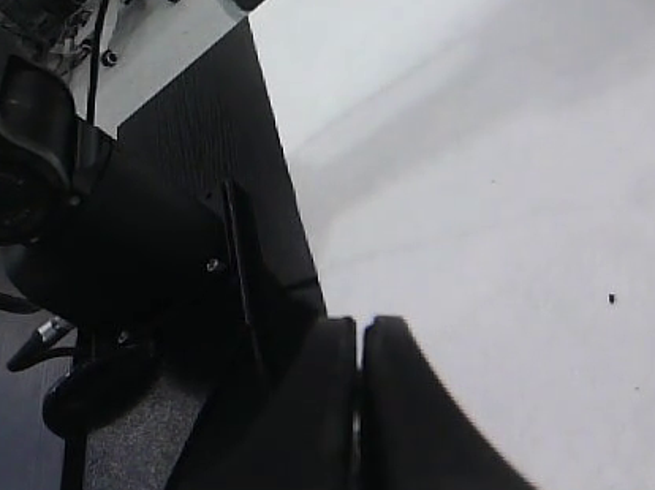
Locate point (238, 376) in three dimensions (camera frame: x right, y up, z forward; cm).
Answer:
(-4.3, -6.3, 38.6)

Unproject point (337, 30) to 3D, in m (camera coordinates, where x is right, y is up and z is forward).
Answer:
(0.007, 0.141, 0.499)

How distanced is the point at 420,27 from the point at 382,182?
10.8cm

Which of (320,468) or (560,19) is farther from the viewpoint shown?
(560,19)

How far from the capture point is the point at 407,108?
0.41 m

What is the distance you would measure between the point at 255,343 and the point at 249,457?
12.05 inches

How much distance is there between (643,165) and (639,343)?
73mm

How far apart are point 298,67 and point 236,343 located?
203mm

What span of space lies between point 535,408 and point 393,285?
0.312 ft

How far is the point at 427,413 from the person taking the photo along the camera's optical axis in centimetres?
8.9

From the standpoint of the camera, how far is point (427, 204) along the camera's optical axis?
0.36 meters

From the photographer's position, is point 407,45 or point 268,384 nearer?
point 268,384

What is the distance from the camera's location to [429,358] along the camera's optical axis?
31.8 cm

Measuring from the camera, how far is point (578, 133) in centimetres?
32.3

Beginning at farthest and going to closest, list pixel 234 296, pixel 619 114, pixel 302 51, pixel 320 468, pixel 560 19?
pixel 302 51
pixel 234 296
pixel 560 19
pixel 619 114
pixel 320 468

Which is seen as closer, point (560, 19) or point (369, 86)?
point (560, 19)

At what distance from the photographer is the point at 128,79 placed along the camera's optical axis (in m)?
2.59

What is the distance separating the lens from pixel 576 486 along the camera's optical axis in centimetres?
25.4

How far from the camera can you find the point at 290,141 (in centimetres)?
46.9

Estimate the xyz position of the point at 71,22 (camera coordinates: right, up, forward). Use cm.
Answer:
(-104.7, 91.1, 315.7)

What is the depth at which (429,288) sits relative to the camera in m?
0.34

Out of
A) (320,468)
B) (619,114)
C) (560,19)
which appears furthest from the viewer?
(560,19)

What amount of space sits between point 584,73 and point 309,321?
0.17 m
